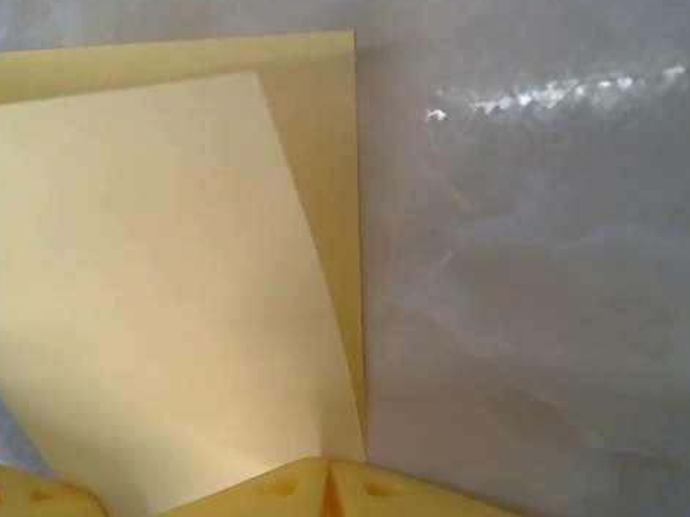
[request] At what distance from the camera does the surface at (620, 503) appear in centimeters?
[reply] 6.5
[request] The surface at (409, 21) is how far from the camera in centimeters?
[reply] 6.2
[request] Depth to the surface at (605, 489), please. Report lengths in centimeters.
[reply] 6.5
